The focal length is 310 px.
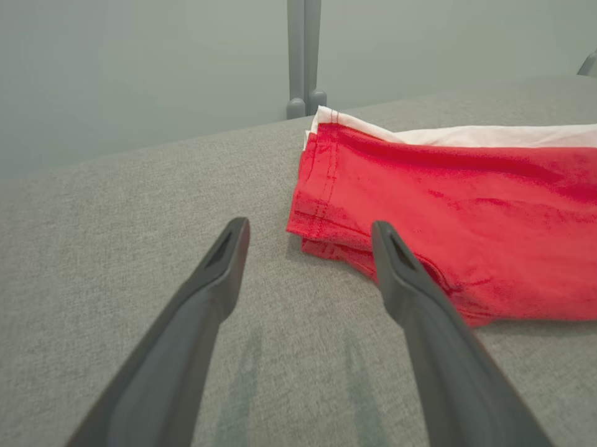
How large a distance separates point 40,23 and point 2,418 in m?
0.487

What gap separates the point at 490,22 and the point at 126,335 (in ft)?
2.870

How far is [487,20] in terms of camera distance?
64.0 cm

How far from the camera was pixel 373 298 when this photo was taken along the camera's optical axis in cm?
16.4

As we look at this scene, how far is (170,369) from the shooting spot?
61mm

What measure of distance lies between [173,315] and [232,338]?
89 mm

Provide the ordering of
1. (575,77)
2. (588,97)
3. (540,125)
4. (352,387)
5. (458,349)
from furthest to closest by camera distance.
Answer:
(575,77), (588,97), (540,125), (352,387), (458,349)

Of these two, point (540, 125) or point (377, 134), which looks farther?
point (540, 125)

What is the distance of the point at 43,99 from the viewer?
440 mm

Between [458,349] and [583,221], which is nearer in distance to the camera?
[458,349]

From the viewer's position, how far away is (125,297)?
0.163m

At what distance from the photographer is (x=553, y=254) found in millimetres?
159

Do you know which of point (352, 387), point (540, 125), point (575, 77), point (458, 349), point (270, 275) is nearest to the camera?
point (458, 349)

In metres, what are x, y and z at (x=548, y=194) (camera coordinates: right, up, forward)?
(0.164, 0.019, 0.196)

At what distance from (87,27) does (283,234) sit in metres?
0.451

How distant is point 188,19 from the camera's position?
0.439 metres

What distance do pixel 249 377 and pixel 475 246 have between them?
128 mm

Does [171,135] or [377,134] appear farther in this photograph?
[171,135]

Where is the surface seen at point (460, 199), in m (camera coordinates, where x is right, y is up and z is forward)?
(0.106, 0.016, 0.197)

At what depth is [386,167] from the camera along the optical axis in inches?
8.74

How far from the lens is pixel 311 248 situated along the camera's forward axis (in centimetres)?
17.6

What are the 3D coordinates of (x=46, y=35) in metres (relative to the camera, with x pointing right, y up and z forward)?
(-0.346, 0.258, 0.390)
